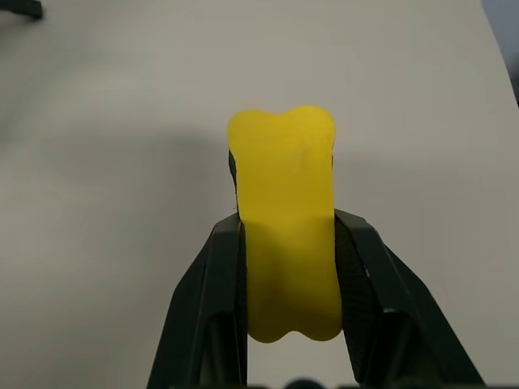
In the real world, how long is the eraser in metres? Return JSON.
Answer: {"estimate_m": 0.062}
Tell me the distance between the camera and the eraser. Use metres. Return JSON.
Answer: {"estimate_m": 0.087}
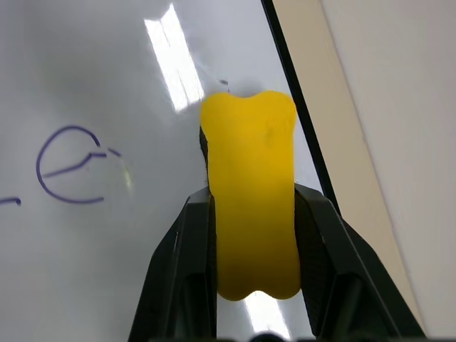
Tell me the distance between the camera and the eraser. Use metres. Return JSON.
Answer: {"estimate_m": 0.087}
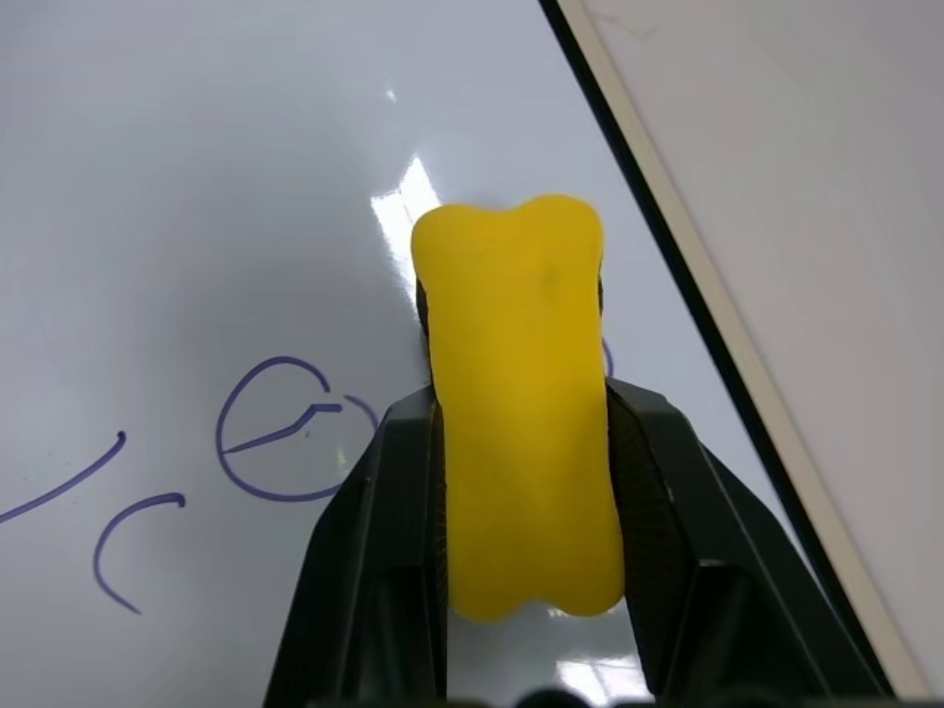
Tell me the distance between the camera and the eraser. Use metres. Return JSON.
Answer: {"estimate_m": 0.089}
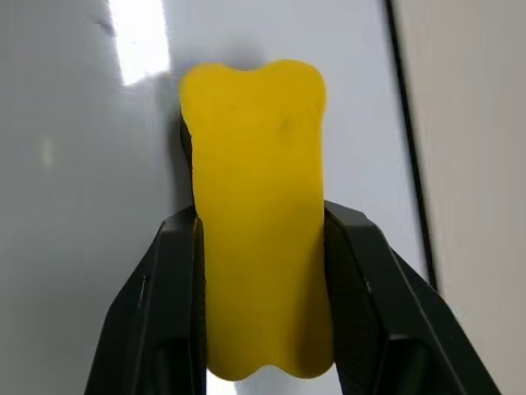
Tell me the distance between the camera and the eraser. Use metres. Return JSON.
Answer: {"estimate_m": 0.087}
